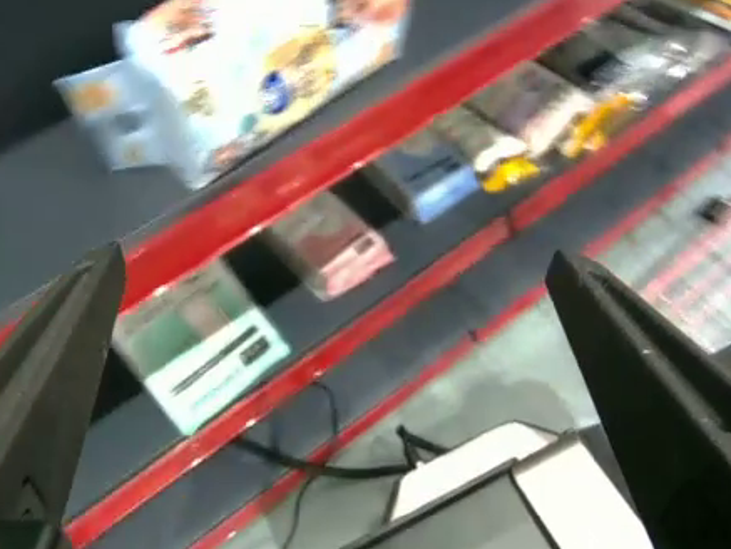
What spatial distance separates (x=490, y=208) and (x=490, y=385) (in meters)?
0.54

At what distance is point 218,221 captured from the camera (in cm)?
38.8

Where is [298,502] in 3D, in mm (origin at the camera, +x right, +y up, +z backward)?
(-143, -479, -1128)

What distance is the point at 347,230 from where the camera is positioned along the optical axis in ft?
2.64

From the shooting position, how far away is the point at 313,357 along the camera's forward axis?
29.73 inches

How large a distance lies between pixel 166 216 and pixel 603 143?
31.45 inches

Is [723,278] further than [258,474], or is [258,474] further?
[723,278]

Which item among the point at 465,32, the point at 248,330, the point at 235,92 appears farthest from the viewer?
the point at 248,330

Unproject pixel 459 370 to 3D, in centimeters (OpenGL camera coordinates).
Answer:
(20.8, -22.1, -128.7)

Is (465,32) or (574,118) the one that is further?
(574,118)

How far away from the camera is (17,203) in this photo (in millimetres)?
381

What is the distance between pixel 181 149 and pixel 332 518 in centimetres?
98.2

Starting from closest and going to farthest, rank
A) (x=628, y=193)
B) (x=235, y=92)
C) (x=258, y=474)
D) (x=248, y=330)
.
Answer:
(x=235, y=92) → (x=248, y=330) → (x=258, y=474) → (x=628, y=193)

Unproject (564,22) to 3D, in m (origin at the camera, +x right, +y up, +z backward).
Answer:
(0.166, 0.213, -0.495)

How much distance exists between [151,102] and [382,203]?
588 millimetres

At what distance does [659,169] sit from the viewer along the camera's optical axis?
55.68 inches

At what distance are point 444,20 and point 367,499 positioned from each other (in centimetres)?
97.3

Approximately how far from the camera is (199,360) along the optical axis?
68.5 centimetres

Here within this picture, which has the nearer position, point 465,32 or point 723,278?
point 465,32

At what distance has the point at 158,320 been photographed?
677mm

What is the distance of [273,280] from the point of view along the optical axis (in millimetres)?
811

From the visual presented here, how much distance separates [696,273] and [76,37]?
1.46m

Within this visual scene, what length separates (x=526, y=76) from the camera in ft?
3.06
